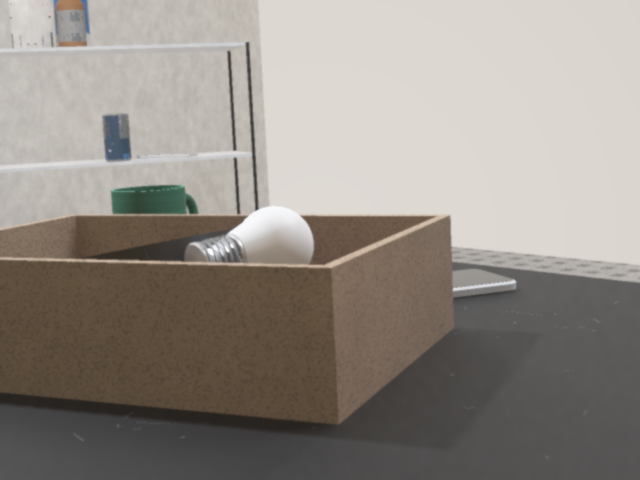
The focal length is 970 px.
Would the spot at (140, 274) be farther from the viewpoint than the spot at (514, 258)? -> nope
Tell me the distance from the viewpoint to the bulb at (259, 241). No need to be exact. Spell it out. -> fifty-five centimetres
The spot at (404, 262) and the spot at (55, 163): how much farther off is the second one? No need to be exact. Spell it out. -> one hundred ninety-eight centimetres
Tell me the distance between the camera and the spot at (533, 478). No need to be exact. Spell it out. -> thirty-eight centimetres
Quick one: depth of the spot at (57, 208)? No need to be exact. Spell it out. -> four hundred twenty-three centimetres
